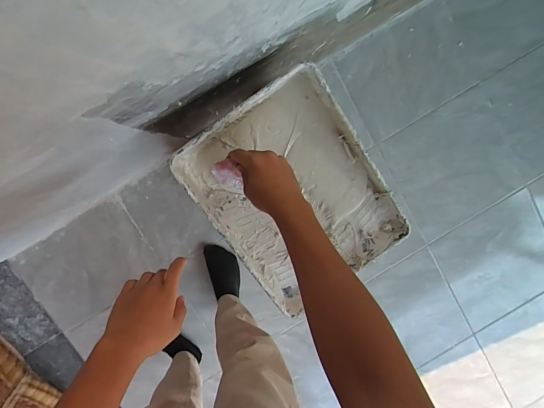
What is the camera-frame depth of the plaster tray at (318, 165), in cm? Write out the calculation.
Edges: (238, 105), (357, 271)
Actual span across the view ≈ 35.4 cm
Apparent span = √((357 − 238)² + (271 − 105)²) = 204 px
Focal length ≈ 320 px
Depth = focal length × actual span ÷ apparent span = 320 × 35.4 ÷ 204 = 55.5 cm
